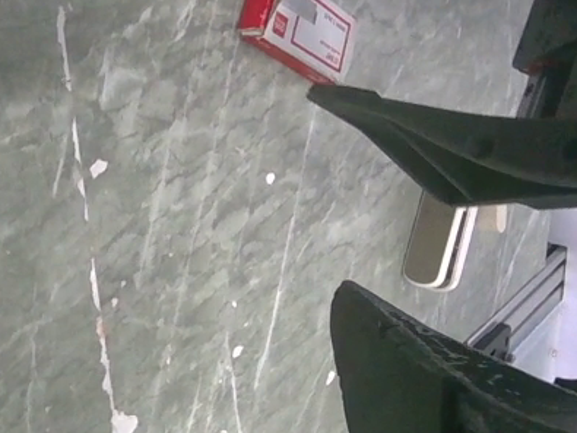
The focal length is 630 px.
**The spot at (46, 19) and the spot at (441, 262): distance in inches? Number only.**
13.0

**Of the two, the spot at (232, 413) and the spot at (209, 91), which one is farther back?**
spot at (232, 413)

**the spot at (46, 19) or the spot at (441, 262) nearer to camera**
spot at (46, 19)

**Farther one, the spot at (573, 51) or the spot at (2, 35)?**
spot at (573, 51)

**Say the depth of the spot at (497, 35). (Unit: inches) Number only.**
21.3

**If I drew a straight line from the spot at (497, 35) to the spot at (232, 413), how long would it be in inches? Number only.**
14.7

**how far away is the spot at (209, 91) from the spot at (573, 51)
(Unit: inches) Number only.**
5.7

